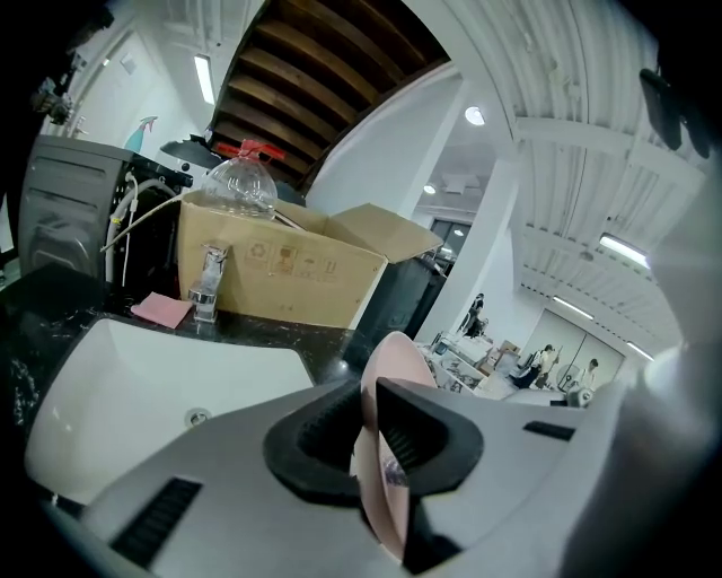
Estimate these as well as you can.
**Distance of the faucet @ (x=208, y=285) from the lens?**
26.8 centimetres.

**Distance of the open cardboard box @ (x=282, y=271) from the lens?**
38.7 centimetres.

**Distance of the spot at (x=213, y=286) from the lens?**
27.5 centimetres.

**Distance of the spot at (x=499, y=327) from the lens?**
442.4 centimetres.

